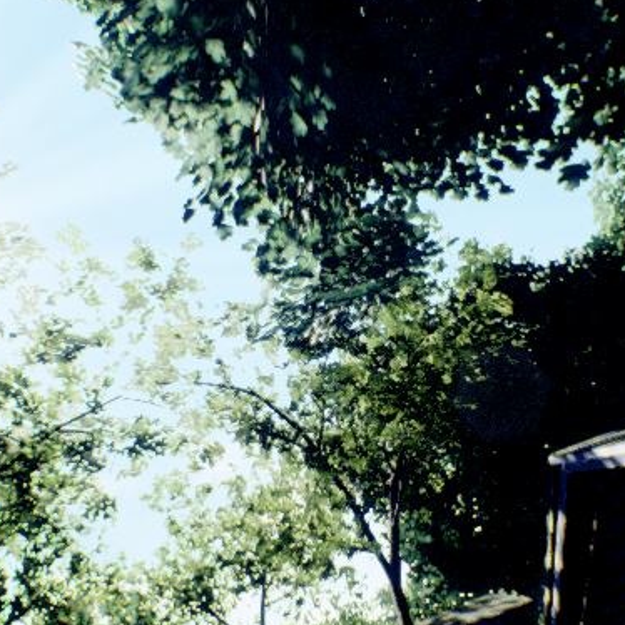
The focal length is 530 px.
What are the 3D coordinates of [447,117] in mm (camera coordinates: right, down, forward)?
(2139, -2986, 8521)

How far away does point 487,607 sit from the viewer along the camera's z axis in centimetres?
4373

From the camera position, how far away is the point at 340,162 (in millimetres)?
6249

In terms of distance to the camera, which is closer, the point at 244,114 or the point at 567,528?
the point at 244,114

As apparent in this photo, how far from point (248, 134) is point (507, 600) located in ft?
160

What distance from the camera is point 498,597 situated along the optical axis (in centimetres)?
4533

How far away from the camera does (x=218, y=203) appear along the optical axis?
11.4m

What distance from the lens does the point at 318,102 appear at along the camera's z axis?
6533mm

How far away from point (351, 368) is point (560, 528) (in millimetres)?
17445

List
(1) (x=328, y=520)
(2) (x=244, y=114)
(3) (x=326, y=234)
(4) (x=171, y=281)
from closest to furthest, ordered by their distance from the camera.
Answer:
1. (2) (x=244, y=114)
2. (3) (x=326, y=234)
3. (4) (x=171, y=281)
4. (1) (x=328, y=520)

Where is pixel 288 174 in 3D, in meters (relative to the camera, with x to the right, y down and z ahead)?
(-0.26, -1.65, 6.80)

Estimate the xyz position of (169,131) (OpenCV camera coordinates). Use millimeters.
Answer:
(-1579, -2015, 6451)

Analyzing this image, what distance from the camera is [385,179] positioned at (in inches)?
316

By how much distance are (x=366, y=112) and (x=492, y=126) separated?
1.64 m

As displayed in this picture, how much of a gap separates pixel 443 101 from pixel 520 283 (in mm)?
31268

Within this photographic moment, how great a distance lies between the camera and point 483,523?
117 ft

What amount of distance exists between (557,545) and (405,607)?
18776 millimetres

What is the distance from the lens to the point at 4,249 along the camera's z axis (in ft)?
57.0

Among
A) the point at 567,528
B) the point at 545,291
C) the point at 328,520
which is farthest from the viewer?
the point at 545,291

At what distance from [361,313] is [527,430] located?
30.9 meters

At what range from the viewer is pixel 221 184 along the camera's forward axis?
25.1 ft

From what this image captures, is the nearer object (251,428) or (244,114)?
(244,114)
